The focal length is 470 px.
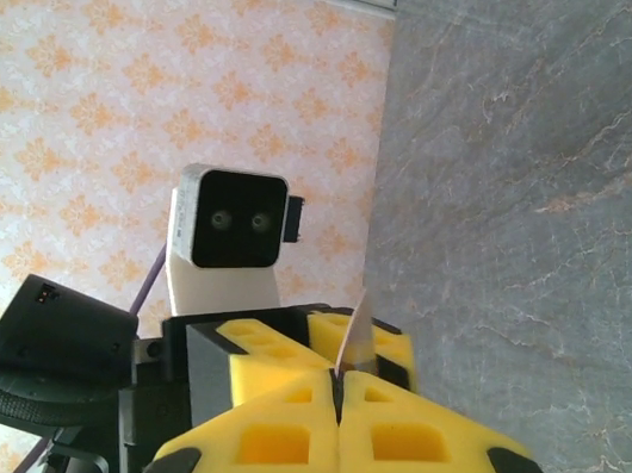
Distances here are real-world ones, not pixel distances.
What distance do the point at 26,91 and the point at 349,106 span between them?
456 millimetres

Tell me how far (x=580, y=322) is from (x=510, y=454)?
273mm

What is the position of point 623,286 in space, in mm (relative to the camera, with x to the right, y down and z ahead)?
(180, 29, 262)

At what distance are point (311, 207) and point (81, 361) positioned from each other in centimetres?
53.4

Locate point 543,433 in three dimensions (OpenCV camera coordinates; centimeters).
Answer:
(15.6, 13.5, 31.4)

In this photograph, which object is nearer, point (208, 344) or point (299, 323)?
point (208, 344)

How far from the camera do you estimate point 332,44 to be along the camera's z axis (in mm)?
725

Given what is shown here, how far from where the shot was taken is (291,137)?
2.374 ft

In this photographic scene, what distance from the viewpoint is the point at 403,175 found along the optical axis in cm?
58.5

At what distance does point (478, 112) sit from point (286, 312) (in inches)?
12.60

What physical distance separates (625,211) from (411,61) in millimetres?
395

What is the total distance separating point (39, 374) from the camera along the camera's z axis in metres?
0.219

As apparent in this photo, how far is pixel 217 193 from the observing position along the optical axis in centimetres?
19.2

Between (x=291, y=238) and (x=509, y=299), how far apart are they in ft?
0.731

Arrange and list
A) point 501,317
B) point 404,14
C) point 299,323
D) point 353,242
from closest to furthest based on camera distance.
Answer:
point 299,323, point 501,317, point 404,14, point 353,242

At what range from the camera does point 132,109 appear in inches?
26.49

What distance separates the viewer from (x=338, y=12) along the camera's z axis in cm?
72.3

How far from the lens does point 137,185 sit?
681mm

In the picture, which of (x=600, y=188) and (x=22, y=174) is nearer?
(x=600, y=188)

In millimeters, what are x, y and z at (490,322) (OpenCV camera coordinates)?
(146, 72, 383)

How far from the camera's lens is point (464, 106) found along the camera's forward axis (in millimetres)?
456

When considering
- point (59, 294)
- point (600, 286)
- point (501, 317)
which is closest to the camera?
point (59, 294)

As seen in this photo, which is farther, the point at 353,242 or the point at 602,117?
the point at 353,242
